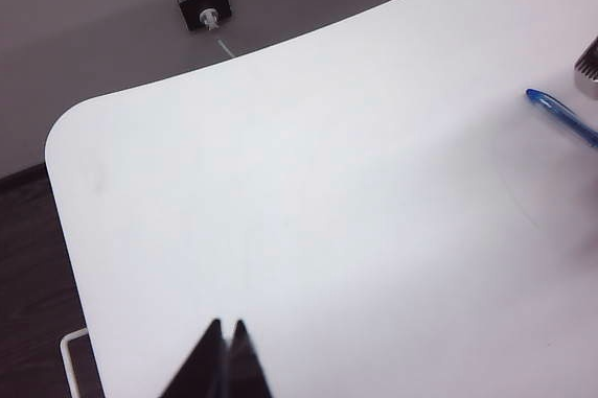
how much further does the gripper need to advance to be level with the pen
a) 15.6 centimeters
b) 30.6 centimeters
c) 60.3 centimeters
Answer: b
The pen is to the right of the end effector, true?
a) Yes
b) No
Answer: a
